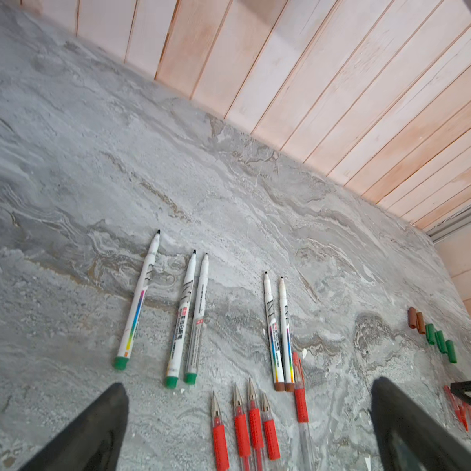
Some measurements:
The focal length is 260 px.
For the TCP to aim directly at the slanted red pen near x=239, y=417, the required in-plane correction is 0.01 m left and 0.15 m down.
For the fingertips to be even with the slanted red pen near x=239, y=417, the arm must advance 0.08 m.
